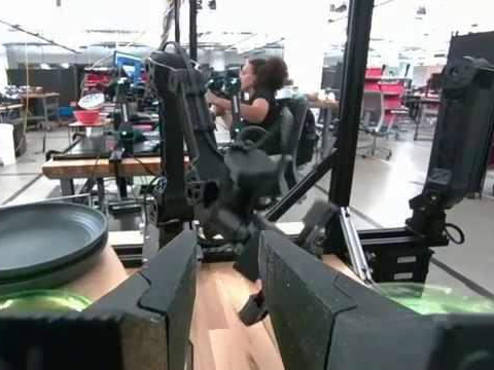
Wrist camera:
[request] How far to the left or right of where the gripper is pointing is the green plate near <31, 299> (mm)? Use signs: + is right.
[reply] -183
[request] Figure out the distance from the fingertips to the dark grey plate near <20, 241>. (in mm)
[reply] 412
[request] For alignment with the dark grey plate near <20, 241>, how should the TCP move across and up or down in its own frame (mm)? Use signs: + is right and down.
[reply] -250, 158
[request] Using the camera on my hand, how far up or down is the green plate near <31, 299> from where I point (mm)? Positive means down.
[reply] 164
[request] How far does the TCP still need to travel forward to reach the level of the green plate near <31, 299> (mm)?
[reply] 177
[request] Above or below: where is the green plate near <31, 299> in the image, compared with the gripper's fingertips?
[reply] below
